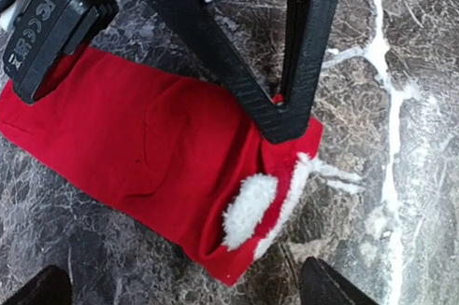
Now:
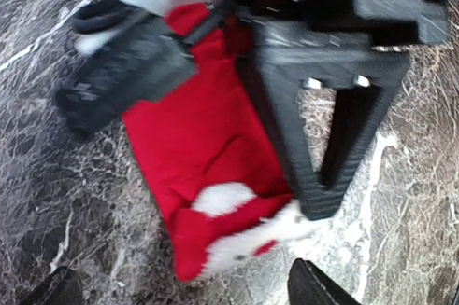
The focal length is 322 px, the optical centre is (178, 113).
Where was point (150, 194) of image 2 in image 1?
[135, 218]
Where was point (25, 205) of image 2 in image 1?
[33, 248]
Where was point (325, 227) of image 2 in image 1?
[337, 220]
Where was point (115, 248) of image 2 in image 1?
[112, 278]
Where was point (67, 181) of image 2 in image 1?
[61, 219]
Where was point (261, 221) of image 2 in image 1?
moved
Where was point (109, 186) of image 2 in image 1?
[97, 216]
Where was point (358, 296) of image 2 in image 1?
[393, 296]
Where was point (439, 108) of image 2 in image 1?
out of view
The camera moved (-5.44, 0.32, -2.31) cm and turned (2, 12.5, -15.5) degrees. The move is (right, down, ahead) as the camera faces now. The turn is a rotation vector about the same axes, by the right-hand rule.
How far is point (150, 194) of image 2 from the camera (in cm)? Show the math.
Match in image 1: (135, 218)
Lens distortion: too large to triangulate
Depth ≈ 16.9 cm
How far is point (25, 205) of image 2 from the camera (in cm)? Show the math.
Match in image 1: (33, 248)
Lens distortion: too large to triangulate
Depth ≈ 16.8 cm
